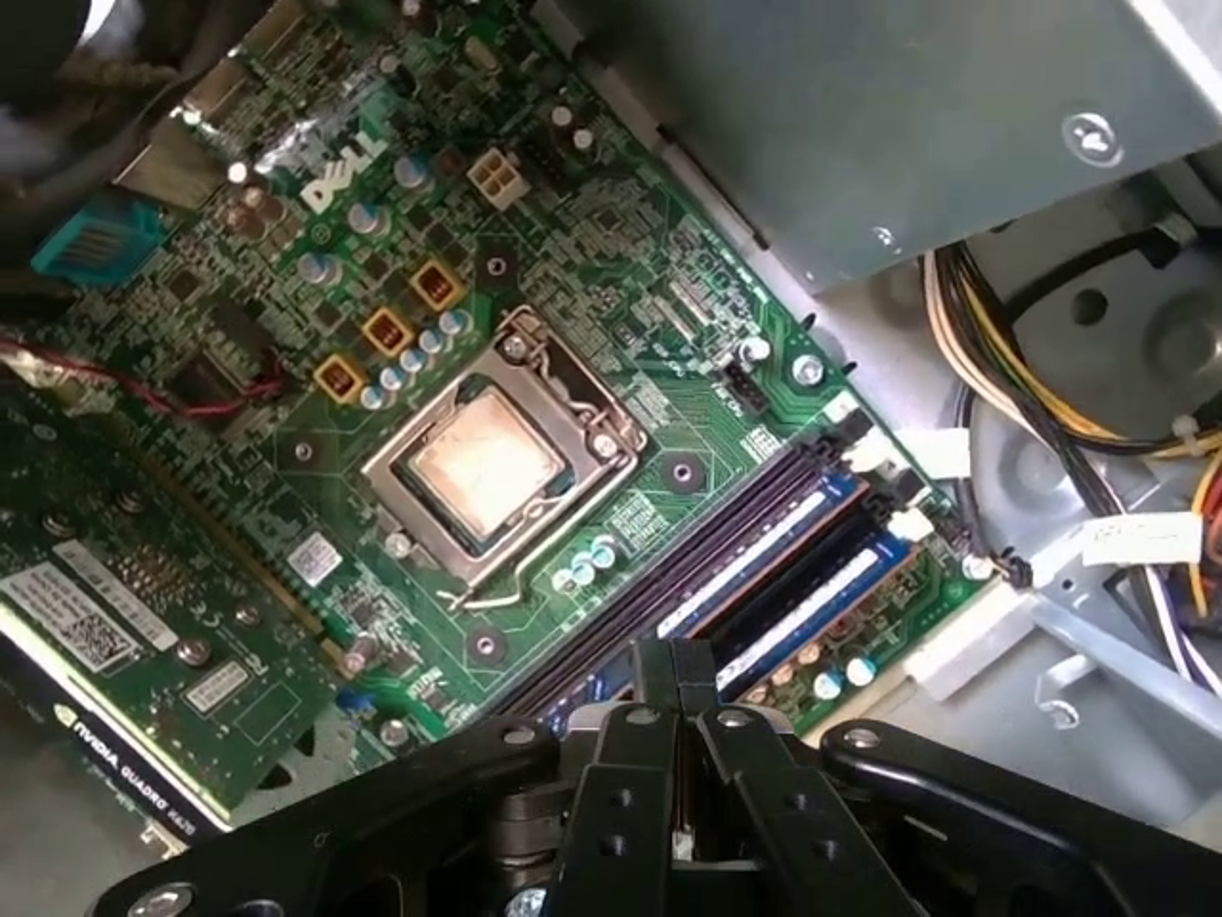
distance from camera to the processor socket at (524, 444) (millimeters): 203
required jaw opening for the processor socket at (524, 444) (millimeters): 68
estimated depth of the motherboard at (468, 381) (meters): 0.20
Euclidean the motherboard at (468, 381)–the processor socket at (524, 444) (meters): 0.02
